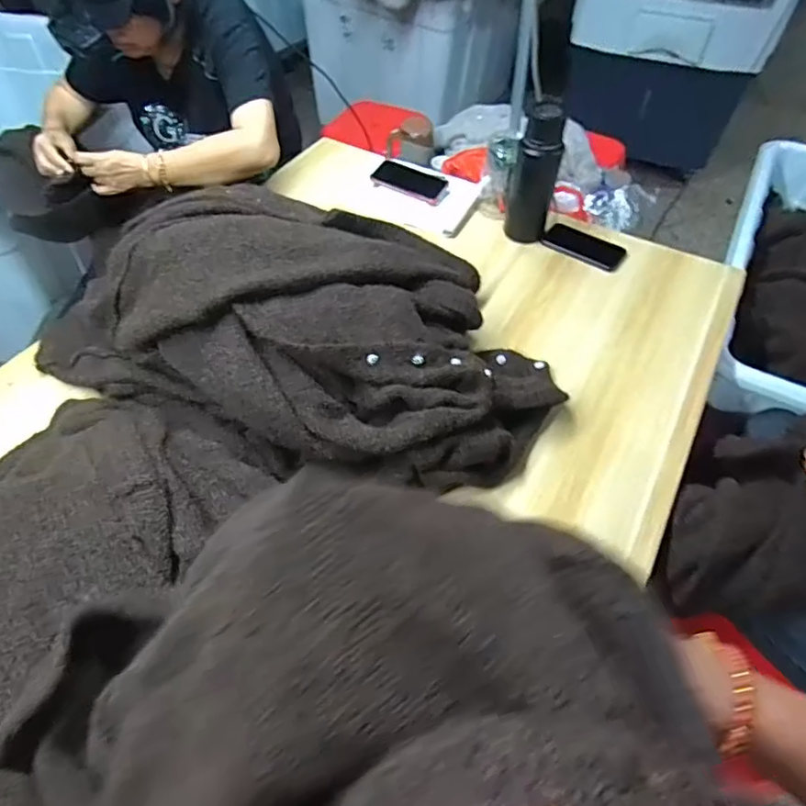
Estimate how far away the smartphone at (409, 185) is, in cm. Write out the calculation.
Edge pixels: (377, 167), (445, 194)
Physical size across the view ≈ 16.0 cm
Size in pixels = √((445 − 377)² + (194 − 167)²) = 73 px
Focal length ≈ 540 px
Distance = focal length × physical size ÷ size in pixels = 540 × 16.0 ÷ 73 = 118.4 cm
